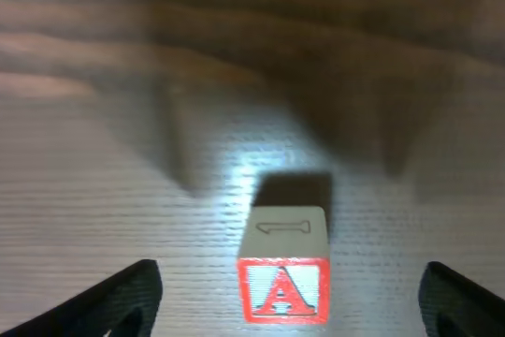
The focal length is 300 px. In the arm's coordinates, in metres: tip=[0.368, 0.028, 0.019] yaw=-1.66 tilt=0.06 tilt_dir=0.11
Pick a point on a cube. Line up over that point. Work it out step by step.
Cube: at (282, 271)
Going straight down, the gripper lands at: (284, 276)
Offset right in the picture ≈ 0.000 m
Offset up in the picture ≈ 0.003 m
Picture right, in the arm's axes = (cos(yaw), sin(yaw)) = (cos(-1.66), sin(-1.66)) = (-0.089, -0.996)
Picture up, in the arm's axes = (-sin(yaw), cos(yaw)) = (0.996, -0.089)
Move = offset right × picture right + offset up × picture up = 0.000 × (-0.089, -0.996) + 0.003 × (0.996, -0.089) = (0.003, 0.000) m
New position = tip + move = (0.368, 0.028) + (0.003, 0.000) = (0.371, 0.028) m
Distance to move = √(0.003² + 0.000²) = 0.003 m
Already lined up (within 0.02 m)? 0.003 < 0.02, so yes
